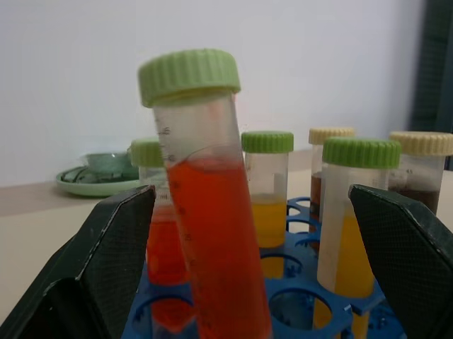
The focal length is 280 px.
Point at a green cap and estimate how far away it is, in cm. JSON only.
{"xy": [350, 152], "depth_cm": 12.8}
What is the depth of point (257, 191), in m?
0.20
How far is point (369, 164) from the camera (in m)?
0.12
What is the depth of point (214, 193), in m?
0.10
